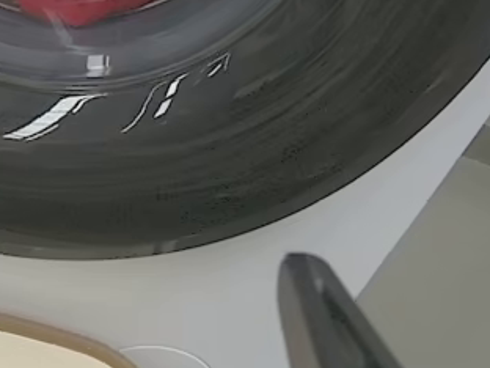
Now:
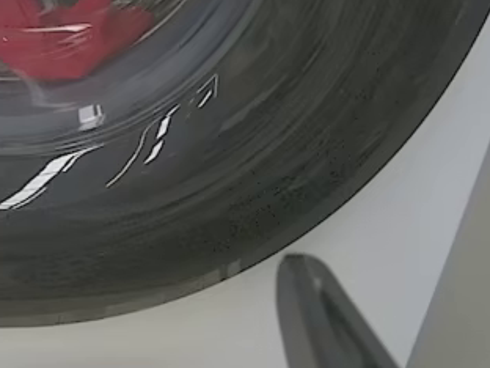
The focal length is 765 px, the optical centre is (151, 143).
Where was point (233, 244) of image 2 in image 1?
[180, 222]
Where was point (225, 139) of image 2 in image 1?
[206, 121]
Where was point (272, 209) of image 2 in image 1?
[229, 198]
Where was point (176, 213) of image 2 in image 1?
[141, 177]
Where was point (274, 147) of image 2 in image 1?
[248, 141]
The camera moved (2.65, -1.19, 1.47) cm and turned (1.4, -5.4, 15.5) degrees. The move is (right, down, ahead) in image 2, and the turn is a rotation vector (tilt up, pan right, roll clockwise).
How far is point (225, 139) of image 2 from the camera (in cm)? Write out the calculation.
In image 1: (206, 121)
Lens distortion: small
With the camera's turn undone = (206, 121) rotated by (-1.4, 5.4, -15.5) degrees = (273, 116)
Parallax in x = 273 - 225 = 48 px
Pixels from centre = 273 - 151 = 122 px
Depth = (focal length × move right - pixels from centre × move ahead) / parallax = (765 × 2.65 - 122 × 1.47) / 48 = (2027.25 - 179.34) / 48 = 1847.91 / 48 = 38.5 cm
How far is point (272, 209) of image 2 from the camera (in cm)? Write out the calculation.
In image 1: (229, 198)
Lens distortion: small
With the camera's turn undone = (229, 198) rotated by (-1.4, 5.4, -15.5) degrees = (317, 185)
Parallax in x = 317 - 272 = 45 px
Pixels from centre = 317 - 151 = 166 px
Depth = (focal length × move right - pixels from centre × move ahead) / parallax = (765 × 2.65 - 166 × 1.47) / 45 = (2027.25 - 244.02) / 45 = 1783.23 / 45 = 39.6 cm
